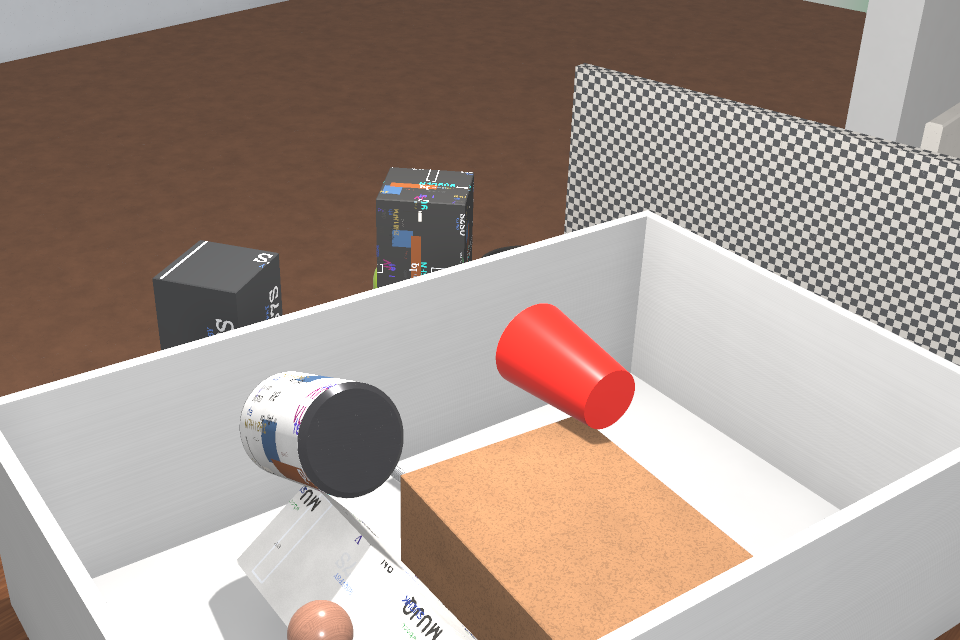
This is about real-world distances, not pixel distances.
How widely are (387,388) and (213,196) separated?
7.838 feet

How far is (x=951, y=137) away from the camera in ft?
7.076

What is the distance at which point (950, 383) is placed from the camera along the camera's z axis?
0.840 m

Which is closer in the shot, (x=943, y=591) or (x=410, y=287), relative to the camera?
(x=943, y=591)

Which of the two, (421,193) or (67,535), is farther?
(421,193)

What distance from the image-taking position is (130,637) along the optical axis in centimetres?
81.4

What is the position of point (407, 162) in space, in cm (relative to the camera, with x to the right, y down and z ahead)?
(-21.6, -47.0, 348.5)

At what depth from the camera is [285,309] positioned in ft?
8.750

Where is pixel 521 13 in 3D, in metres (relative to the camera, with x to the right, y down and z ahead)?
(0.180, -1.326, 5.055)

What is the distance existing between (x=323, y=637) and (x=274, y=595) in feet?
0.299

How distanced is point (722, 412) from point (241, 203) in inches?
92.18

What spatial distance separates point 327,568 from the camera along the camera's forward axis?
758 mm

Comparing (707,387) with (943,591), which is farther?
(707,387)

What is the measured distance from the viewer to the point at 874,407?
0.904 metres

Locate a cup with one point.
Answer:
(564, 367)

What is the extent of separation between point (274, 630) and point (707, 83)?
3723 millimetres

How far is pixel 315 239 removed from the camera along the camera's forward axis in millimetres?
2998

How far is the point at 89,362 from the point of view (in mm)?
2442
